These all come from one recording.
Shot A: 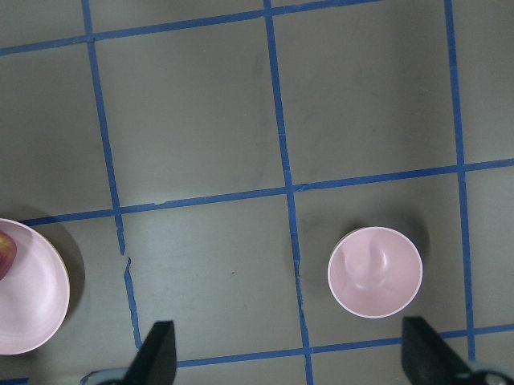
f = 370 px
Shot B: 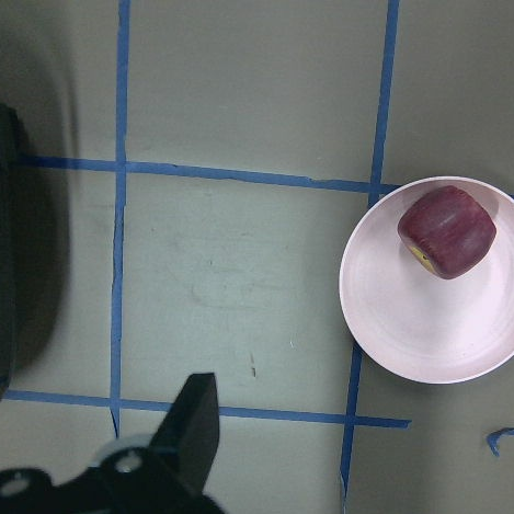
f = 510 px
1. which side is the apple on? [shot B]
Right.
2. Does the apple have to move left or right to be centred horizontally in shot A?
Right.
